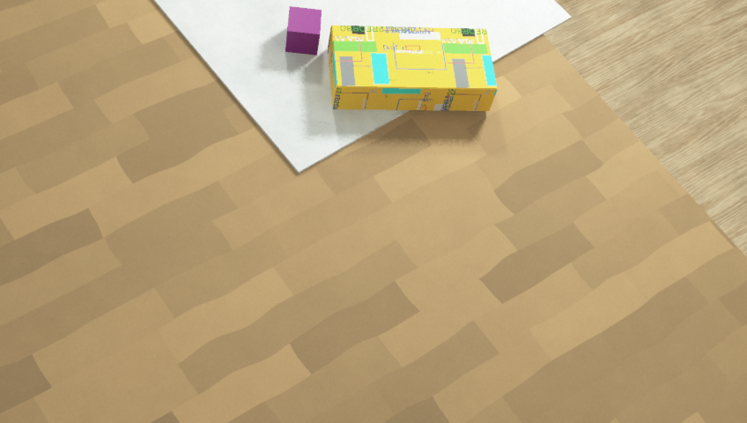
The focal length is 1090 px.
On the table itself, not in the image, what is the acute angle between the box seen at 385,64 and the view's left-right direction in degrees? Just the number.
5

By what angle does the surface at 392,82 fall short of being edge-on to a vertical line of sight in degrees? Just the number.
89

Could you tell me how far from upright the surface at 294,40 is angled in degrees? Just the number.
0

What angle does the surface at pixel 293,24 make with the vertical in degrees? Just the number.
90

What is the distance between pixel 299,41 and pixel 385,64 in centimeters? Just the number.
7

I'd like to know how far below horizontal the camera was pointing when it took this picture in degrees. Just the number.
58

